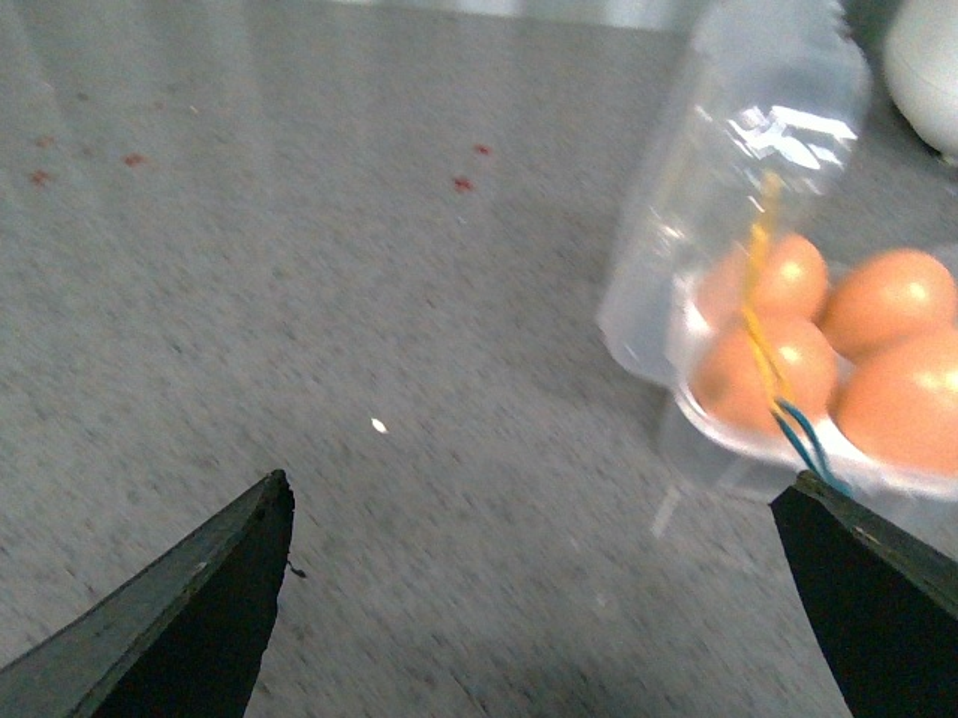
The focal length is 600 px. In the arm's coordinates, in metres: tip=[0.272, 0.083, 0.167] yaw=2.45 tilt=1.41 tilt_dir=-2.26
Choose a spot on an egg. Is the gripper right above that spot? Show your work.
Egg: at (895, 412)
Where the gripper would land: (514, 713)
Error right in the picture: about 0.115 m
Error up in the picture: about 0.063 m
Picture right, in the arm's axes = (cos(yaw), sin(yaw)) = (cos(2.45), sin(2.45)) = (-0.770, 0.638)
Picture up, in the arm's axes = (-sin(yaw), cos(yaw)) = (-0.638, -0.770)
Move = error right * picture right + error up * picture up = 0.115 * (-0.770, 0.638) + 0.063 * (-0.638, -0.770) = (-0.129, 0.025) m
Target = tip + move = (0.272, 0.083) + (-0.129, 0.025) = (0.143, 0.108) m
Length of the move = sqrt((-0.129)^2 + 0.025^2) = 0.131 m
Lined up (within 0.02 m)? 0.131 >= 0.02, so no
